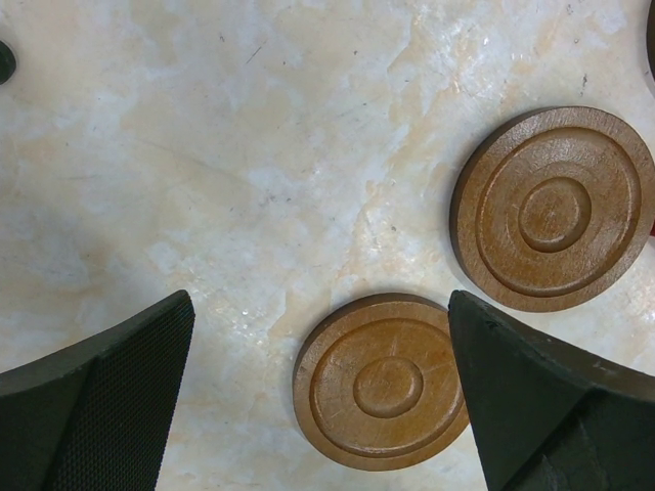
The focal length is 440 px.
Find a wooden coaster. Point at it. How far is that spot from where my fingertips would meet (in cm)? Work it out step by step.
Where the fingertips would meet: at (320, 303), depth: about 14.9 cm
Wooden coaster: at (556, 191), depth: about 23.1 cm
Ahead = object depth - fingertip depth = 23.1 - 14.9 = 8.2 cm
Right of the fingertips: about 12.4 cm
Down from the fingertips: about -4.8 cm
Total distance = sqrt(ahead^2 + right^2 + down^2) = sqrt(8.2^2 + 12.4^2 + (-4.8)^2) = 15.6 cm
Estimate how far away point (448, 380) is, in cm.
25.3
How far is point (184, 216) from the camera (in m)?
0.221
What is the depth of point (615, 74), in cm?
22.3
